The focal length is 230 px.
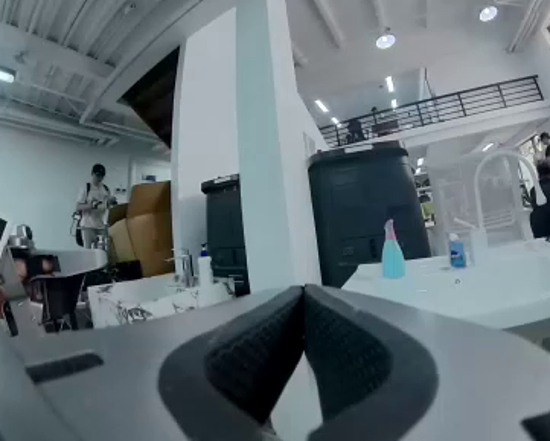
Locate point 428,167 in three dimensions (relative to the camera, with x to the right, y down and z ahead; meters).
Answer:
(0.740, -0.236, 0.939)

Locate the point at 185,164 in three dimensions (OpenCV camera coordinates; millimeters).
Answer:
(-649, -385, 1574)

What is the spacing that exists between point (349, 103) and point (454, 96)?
291.2cm

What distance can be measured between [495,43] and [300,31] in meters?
4.948

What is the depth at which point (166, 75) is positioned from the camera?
2076mm

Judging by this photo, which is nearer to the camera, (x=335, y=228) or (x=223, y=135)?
(x=335, y=228)

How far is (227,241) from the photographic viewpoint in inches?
54.75

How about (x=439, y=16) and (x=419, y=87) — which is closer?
(x=439, y=16)

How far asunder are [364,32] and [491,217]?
596.2 cm

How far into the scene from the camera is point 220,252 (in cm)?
143.4

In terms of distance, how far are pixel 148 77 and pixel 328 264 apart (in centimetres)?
262.9

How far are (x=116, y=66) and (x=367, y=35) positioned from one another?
5.729m

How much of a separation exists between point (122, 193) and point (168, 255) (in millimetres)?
2862

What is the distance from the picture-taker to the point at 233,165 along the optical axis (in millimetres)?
1981

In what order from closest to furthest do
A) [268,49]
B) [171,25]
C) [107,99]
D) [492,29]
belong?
1. [268,49]
2. [171,25]
3. [107,99]
4. [492,29]

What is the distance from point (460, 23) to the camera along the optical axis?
3195 mm

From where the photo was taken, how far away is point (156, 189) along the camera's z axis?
5.052ft

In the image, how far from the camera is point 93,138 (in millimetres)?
3202

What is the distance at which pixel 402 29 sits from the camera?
394.3 centimetres

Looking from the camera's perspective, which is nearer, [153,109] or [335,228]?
[335,228]

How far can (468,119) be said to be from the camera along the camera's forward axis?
3731 millimetres

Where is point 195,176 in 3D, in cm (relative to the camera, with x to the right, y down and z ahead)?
(-58.7, -31.1, 164.4)

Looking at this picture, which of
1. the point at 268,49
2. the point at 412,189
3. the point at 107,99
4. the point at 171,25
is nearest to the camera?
the point at 268,49
